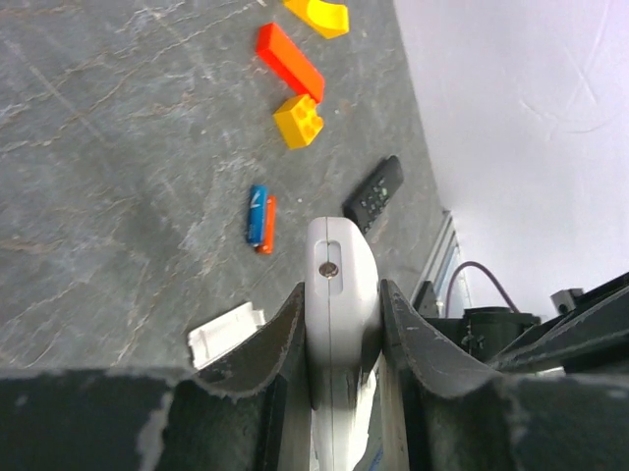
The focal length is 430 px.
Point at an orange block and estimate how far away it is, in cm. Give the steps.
Location: (277, 49)
Edges: (259, 31), (323, 94)
Size in pixels = √((323 - 259)² + (94 - 31)²) = 90 px
True size ≈ 7.5 cm
Depth = focal length · true size / size in pixels = 430 · 7.5 / 90 = 35.8 cm
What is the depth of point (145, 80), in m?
0.234
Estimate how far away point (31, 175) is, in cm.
18.0
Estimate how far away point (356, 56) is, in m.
0.485
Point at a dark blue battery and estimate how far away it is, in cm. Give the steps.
Location: (257, 190)
Edges: (254, 246), (259, 186)
Size in pixels = √((259 - 254)² + (246 - 186)²) = 60 px
True size ≈ 4.3 cm
Depth = focal length · true size / size in pixels = 430 · 4.3 / 60 = 30.8 cm
